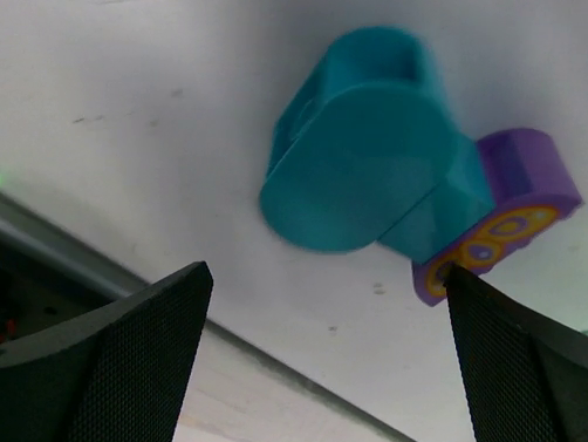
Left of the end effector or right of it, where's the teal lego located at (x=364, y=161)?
Right.
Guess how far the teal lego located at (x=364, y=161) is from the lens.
11.8cm.
